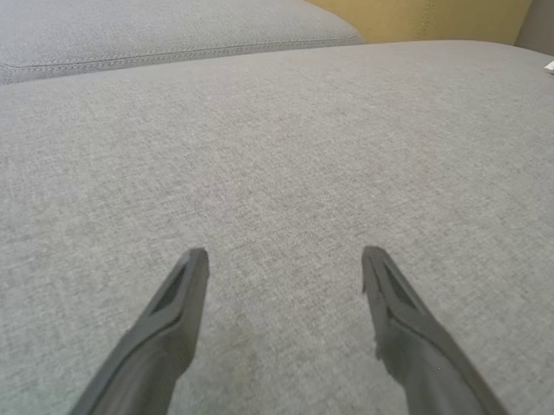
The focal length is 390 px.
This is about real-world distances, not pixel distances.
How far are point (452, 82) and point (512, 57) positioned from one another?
0.523ft

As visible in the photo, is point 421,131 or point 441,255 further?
point 421,131

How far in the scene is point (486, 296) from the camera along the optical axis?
0.415ft

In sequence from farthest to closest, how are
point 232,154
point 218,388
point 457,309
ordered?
point 232,154 > point 457,309 > point 218,388

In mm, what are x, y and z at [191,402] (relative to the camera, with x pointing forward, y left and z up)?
(92, 21, -48)

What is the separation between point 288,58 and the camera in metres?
0.319

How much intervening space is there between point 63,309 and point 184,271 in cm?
4.3

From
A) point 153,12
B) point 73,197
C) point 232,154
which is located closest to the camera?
point 73,197

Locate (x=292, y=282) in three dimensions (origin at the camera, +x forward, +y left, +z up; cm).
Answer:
(12.3, -0.5, -2.4)

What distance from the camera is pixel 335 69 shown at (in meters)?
0.293

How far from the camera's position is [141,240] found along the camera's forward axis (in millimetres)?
131

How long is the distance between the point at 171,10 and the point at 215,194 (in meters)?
0.479

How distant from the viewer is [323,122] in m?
0.213

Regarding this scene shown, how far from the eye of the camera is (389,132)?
210 mm

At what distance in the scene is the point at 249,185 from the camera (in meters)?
0.161

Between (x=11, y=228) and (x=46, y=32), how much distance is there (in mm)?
435

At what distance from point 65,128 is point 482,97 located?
0.262 m

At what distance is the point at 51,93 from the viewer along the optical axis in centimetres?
23.9

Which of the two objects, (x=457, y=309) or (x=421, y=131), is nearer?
(x=457, y=309)

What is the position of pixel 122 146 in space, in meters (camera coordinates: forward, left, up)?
(0.181, 0.070, 0.028)

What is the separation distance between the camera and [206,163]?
0.172 m

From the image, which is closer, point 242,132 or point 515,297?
point 515,297

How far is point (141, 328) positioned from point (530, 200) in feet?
0.568
